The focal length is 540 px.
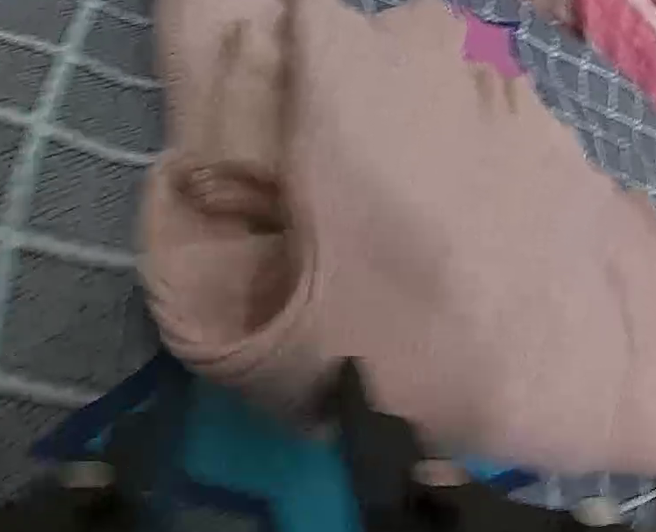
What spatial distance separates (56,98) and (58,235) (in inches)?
2.01

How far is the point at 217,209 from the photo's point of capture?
0.471 feet

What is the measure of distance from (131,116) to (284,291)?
0.291 ft

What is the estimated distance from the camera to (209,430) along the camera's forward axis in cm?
14.1

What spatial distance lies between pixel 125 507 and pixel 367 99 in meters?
0.155

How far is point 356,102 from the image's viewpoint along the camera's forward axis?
0.178 metres

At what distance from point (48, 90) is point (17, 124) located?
0.062ft

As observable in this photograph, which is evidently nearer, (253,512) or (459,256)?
(253,512)

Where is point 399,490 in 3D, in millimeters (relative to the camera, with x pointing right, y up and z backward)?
(12, -36, -82)

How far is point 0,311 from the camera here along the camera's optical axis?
0.122 meters

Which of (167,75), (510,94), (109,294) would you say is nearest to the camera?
(109,294)

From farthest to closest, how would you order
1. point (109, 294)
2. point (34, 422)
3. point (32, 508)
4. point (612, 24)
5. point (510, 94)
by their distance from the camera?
point (612, 24)
point (510, 94)
point (109, 294)
point (34, 422)
point (32, 508)

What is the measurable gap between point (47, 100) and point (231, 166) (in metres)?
0.069

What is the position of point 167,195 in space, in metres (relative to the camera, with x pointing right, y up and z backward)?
(-0.044, 0.019, -0.142)

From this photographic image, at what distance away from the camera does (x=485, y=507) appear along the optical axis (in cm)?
7.5

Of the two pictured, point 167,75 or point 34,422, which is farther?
point 167,75

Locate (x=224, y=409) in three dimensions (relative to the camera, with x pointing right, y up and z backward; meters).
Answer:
(-0.028, -0.041, -0.145)

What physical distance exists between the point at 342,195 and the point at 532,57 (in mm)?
385

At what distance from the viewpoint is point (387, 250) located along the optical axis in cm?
15.3

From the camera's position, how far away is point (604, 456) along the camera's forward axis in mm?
197

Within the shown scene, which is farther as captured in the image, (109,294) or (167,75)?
(167,75)

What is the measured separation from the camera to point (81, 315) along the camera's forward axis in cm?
13.4

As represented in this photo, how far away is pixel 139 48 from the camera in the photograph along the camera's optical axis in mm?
188
